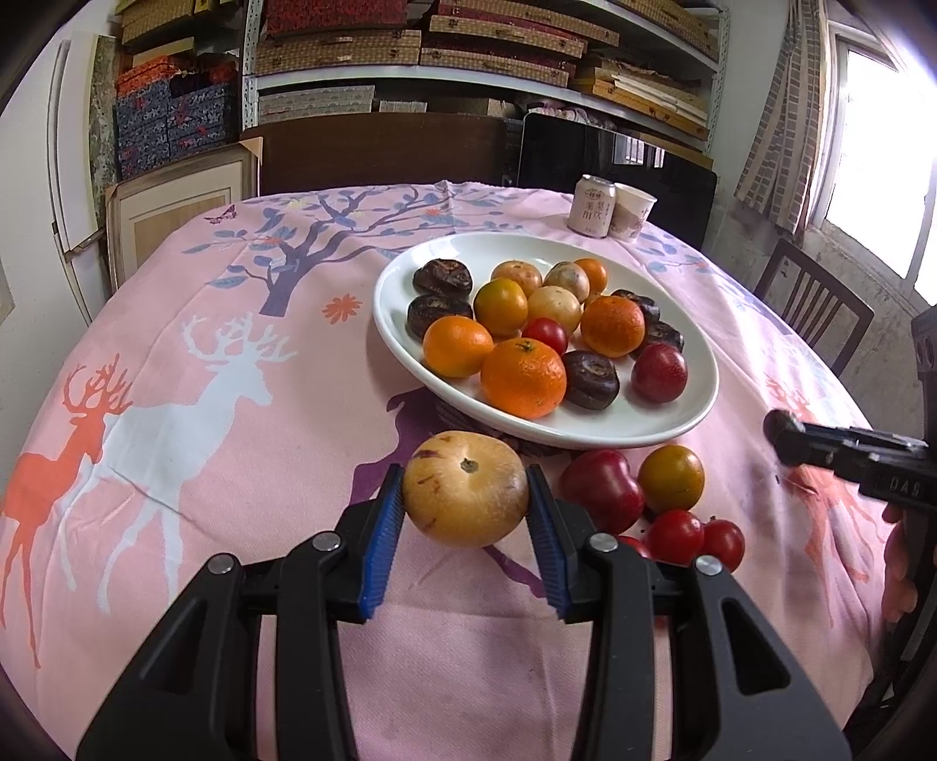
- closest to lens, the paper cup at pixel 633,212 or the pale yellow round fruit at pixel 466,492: The pale yellow round fruit.
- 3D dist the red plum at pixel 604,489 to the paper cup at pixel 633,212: 49 cm.
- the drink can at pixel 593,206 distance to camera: 46 cm.
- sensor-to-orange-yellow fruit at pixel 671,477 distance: 15 cm.
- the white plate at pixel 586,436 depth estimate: 15 cm.
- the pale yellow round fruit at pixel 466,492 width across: 4 cm.
